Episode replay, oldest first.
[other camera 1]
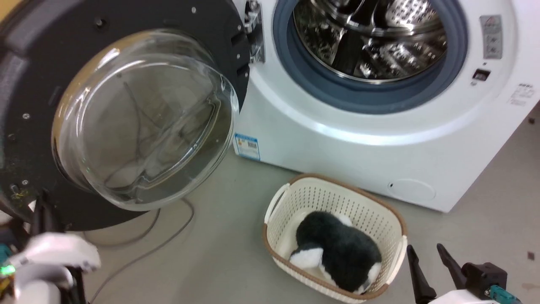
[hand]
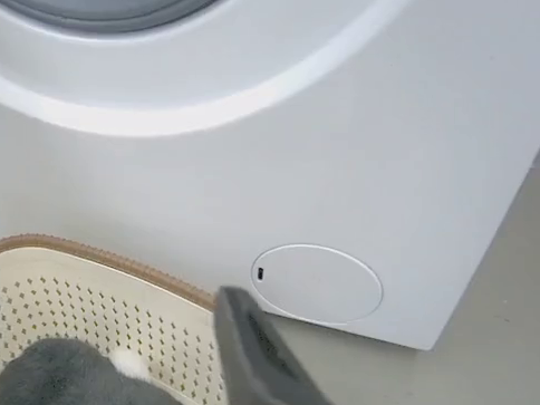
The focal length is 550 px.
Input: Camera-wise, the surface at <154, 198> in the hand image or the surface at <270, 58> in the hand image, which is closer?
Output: the surface at <270, 58> in the hand image
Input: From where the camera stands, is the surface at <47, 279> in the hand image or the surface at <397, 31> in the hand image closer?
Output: the surface at <397, 31> in the hand image
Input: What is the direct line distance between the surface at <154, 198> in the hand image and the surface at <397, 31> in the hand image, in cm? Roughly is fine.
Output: 23 cm
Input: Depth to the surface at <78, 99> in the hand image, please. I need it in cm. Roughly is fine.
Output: 46 cm
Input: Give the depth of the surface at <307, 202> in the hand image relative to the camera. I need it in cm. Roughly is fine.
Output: 46 cm
